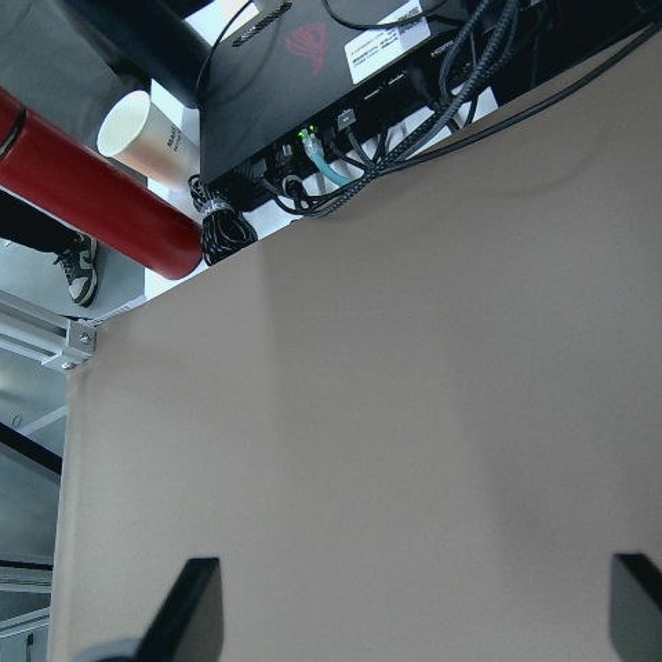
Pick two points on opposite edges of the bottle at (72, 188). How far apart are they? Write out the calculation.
Physical span ≈ 5.9 cm
Edge pixels: (55, 214), (95, 153)
Span in pixels = √((95 - 55)² + (214 - 153)²) = 73 px
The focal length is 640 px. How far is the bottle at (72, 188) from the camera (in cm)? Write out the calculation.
Depth = focal length · physical span / span in pixels = 640 · 5.9 / 73 = 51.7 cm
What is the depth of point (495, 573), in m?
0.296
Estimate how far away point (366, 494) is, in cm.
34.7
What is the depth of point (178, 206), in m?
0.634
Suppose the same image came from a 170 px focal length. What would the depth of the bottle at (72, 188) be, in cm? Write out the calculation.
Depth = focal length · physical span / span in pixels = 170 · 5.9 / 73 = 13.7 cm
